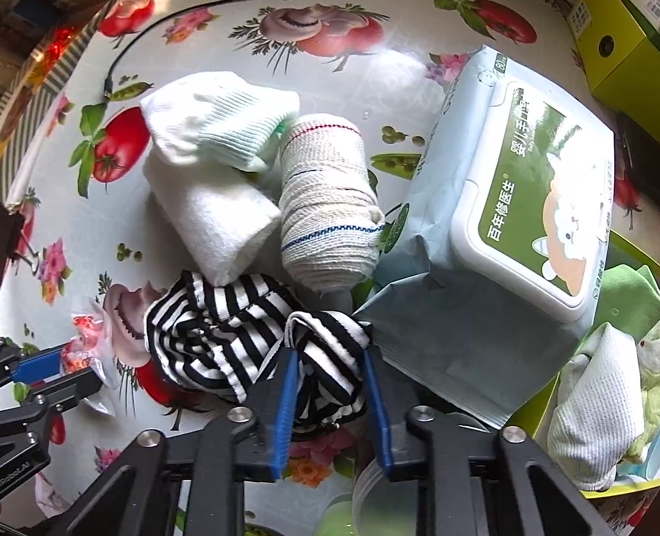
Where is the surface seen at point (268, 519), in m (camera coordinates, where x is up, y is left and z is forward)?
(-0.160, 0.039, 0.141)

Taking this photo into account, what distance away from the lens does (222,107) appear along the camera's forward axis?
12.1cm

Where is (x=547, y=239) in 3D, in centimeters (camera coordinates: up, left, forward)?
(1.0, -7.4, 8.4)

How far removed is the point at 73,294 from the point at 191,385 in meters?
0.135

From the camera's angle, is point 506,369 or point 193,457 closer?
point 193,457

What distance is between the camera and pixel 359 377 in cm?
11.3

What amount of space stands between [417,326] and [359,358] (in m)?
0.026

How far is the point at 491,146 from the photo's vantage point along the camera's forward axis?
0.092 metres

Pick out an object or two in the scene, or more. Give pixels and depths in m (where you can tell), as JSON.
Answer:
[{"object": "black-and-white striped cloth", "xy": [230, 332], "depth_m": 0.135}, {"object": "white folded towel", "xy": [210, 219], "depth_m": 0.128}, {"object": "rolled bandage", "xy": [328, 209], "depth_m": 0.114}, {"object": "green box", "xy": [648, 32]}]

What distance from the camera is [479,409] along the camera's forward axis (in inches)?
4.57

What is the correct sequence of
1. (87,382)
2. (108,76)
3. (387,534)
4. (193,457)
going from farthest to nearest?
(108,76) → (87,382) → (387,534) → (193,457)

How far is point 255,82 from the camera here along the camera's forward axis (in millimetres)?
175

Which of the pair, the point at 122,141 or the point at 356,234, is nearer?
the point at 356,234

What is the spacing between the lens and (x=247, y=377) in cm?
13.2

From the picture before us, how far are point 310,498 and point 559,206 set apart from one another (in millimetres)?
194

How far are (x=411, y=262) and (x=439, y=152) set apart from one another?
0.050m

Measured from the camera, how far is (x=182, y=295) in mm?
151

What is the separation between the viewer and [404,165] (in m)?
0.161
